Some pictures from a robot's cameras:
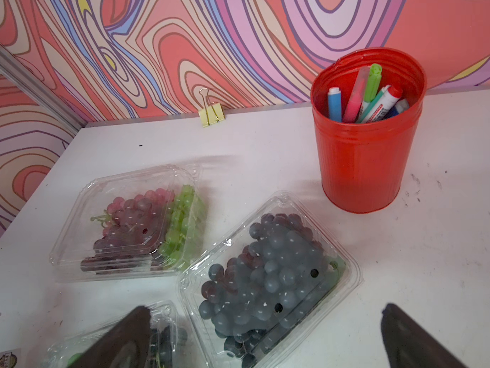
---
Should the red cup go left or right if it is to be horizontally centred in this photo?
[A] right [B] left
[B]

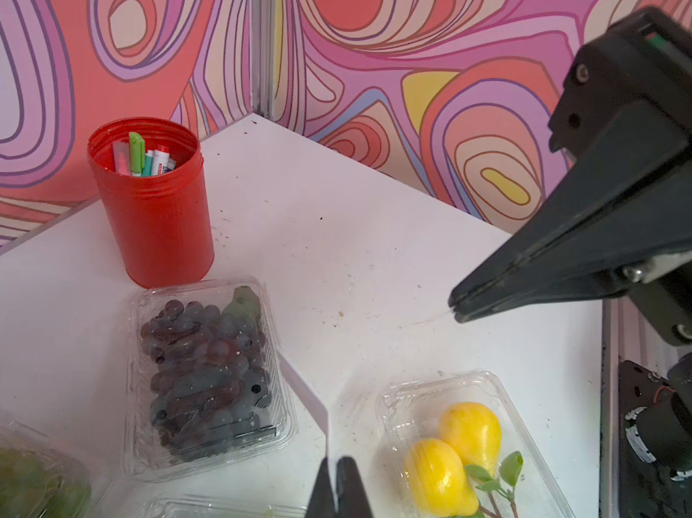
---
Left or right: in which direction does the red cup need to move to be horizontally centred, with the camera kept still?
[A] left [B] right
[B]

